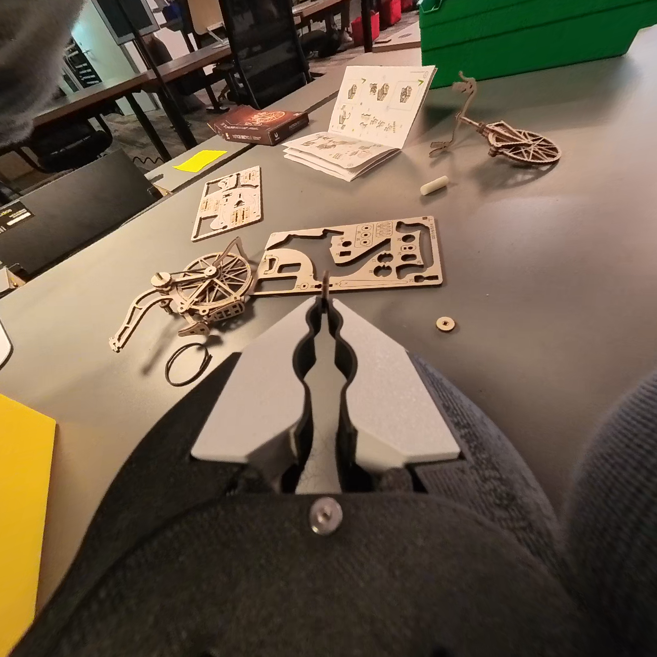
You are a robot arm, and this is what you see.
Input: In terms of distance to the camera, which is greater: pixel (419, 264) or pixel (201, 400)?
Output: pixel (419, 264)
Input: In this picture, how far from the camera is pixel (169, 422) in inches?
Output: around 3 inches
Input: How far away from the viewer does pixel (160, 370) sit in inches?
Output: around 9 inches
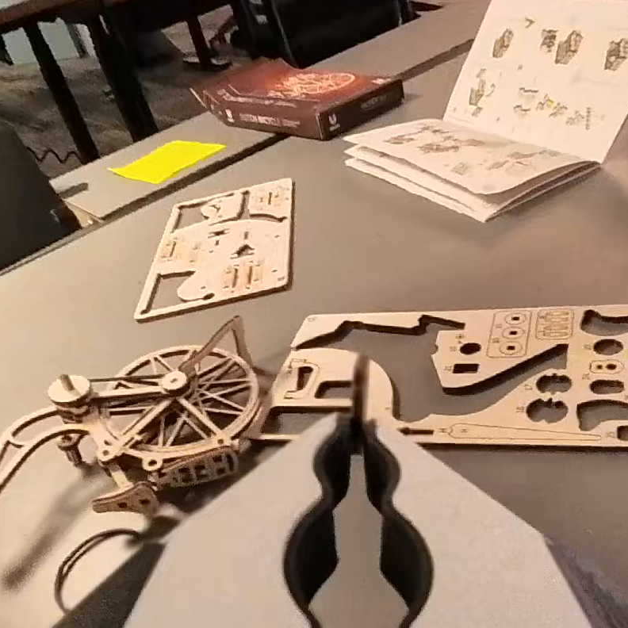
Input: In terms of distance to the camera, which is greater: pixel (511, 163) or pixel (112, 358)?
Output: pixel (511, 163)
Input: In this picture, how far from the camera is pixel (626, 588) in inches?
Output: around 6 inches
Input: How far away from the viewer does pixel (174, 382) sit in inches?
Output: around 11 inches
